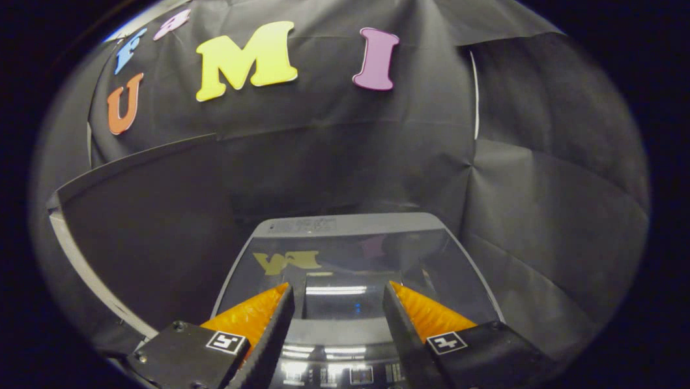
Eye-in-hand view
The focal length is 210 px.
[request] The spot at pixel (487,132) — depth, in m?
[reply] 0.48m or so.
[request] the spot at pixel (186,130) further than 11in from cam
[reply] yes
